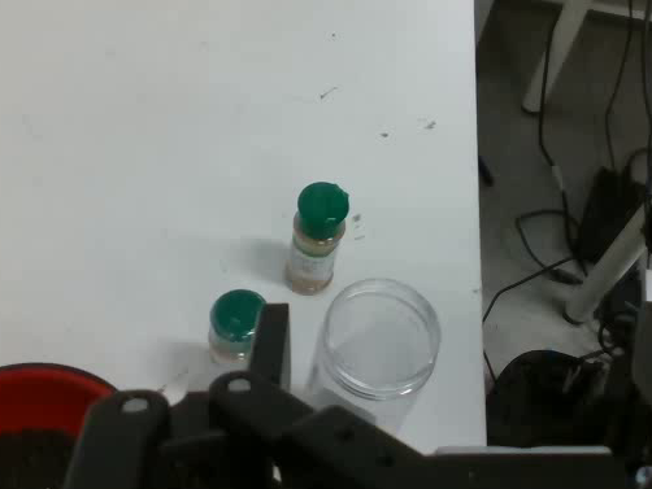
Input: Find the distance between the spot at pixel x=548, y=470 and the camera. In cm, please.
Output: Roughly 11.5 cm from the viewpoint.
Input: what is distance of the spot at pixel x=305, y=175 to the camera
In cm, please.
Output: 67.3 cm.
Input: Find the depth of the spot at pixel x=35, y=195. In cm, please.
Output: It's about 63.0 cm away.
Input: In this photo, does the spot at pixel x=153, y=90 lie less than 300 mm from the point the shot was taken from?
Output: No.
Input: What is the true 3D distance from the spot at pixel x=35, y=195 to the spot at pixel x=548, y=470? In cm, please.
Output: About 58.3 cm apart.
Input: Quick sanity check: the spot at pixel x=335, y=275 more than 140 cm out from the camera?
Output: No.
